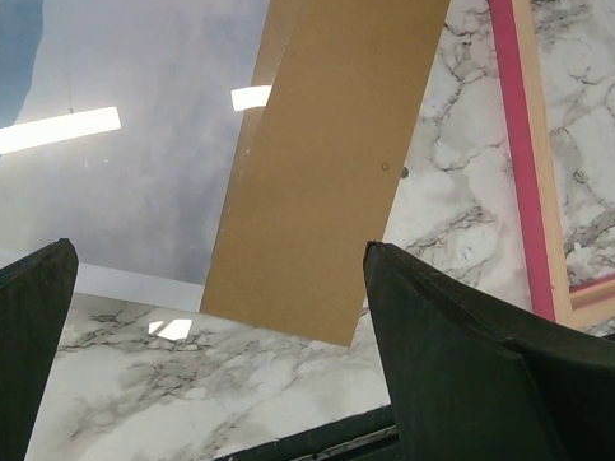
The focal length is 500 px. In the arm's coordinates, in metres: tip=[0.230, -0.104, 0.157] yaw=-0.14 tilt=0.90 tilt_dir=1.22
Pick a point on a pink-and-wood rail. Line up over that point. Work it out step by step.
Pink-and-wood rail: pixel (576, 307)
Going straight down, the gripper lands at: (170, 225)
Offset right in the picture ≈ 0.285 m
Offset up in the picture ≈ -0.065 m
Picture right, in the arm's axes = (cos(yaw), sin(yaw)) = (cos(-0.14), sin(-0.14)) = (0.990, -0.140)
Picture up, in the arm's axes = (-sin(yaw), cos(yaw)) = (0.140, 0.990)
Move = offset right × picture right + offset up × picture up = 0.285 × (0.990, -0.140) + (-0.065) × (0.140, 0.990) = (0.273, -0.104) m
Target = tip + move = (0.230, -0.104) + (0.273, -0.104) = (0.503, -0.208) m
Length of the move = √(0.273² + (-0.104)²) = 0.292 m
Lined up already (within 0.02 m)? 0.292 ≥ 0.02, so no
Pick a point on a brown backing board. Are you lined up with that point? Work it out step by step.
Brown backing board: pixel (315, 181)
Going straight down, the gripper lands at: (170, 225)
Offset right in the picture ≈ 0.087 m
Offset up in the picture ≈ 0.024 m
Picture right, in the arm's axes = (cos(yaw), sin(yaw)) = (cos(-0.14), sin(-0.14)) = (0.990, -0.140)
Picture up, in the arm's axes = (-sin(yaw), cos(yaw)) = (0.140, 0.990)
Move = offset right × picture right + offset up × picture up = 0.087 × (0.990, -0.140) + 0.024 × (0.140, 0.990) = (0.089, 0.012) m
Target = tip + move = (0.230, -0.104) + (0.089, 0.012) = (0.319, -0.092) m
Length of the move = √(0.089² + 0.012²) = 0.090 m
Lined up (within 0.02 m)? 0.090 ≥ 0.02, so no
